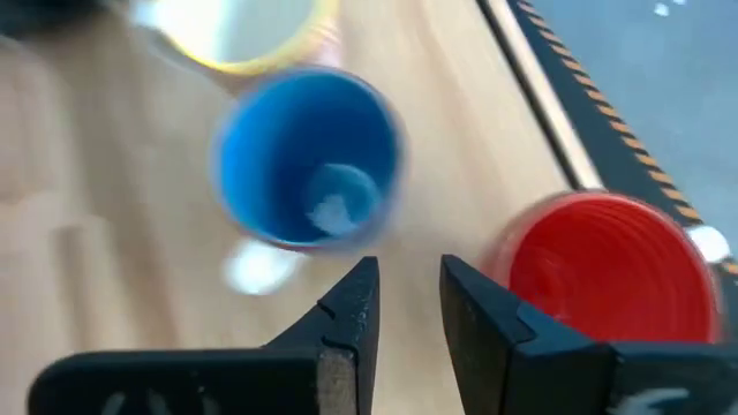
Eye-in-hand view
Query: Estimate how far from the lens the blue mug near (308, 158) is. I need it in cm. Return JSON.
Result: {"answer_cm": 24.6}
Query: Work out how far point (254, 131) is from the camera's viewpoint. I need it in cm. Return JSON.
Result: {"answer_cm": 18.9}
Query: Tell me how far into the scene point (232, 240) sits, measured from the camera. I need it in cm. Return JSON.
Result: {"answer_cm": 31.1}
